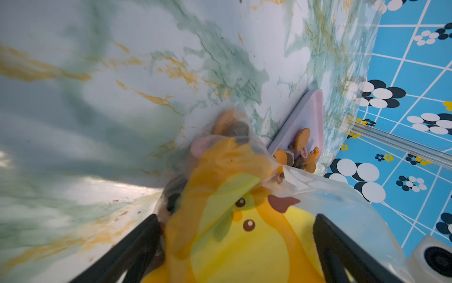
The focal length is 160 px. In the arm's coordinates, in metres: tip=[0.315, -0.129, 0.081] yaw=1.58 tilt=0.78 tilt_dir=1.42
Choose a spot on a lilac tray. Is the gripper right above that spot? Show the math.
Lilac tray: pixel (306, 115)
Going straight down, the gripper lands at: (178, 163)
Error right in the picture ≈ 0.237 m
Error up in the picture ≈ -0.039 m (measured parallel to the ground, though from here the point appears above the landing spot)
Picture right, in the arm's axes = (cos(yaw), sin(yaw)) = (cos(1.58), sin(1.58)) = (-0.009, 1.000)
Picture up, in the arm's axes = (-sin(yaw), cos(yaw)) = (-1.000, -0.009)
Move = error right × picture right + error up × picture up = 0.237 × (-0.009, 1.000) + (-0.039) × (-1.000, -0.009) = (0.037, 0.237) m
New position = tip + move = (0.315, -0.129) + (0.037, 0.237) = (0.352, 0.108) m
Length of the move = √(0.037² + 0.237²) = 0.240 m
Lined up (within 0.02 m)? 0.240 ≥ 0.02, so no
